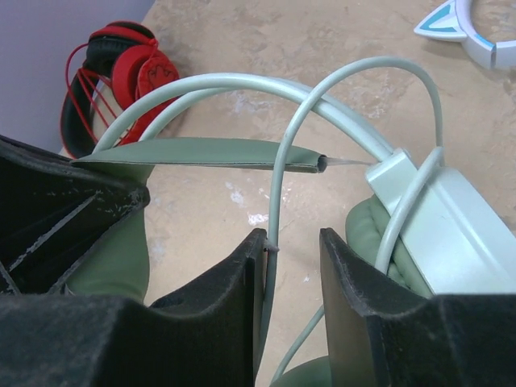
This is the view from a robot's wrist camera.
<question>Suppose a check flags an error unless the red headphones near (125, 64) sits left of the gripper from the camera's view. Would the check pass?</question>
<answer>Yes</answer>
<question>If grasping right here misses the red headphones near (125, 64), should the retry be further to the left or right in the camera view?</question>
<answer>Left</answer>
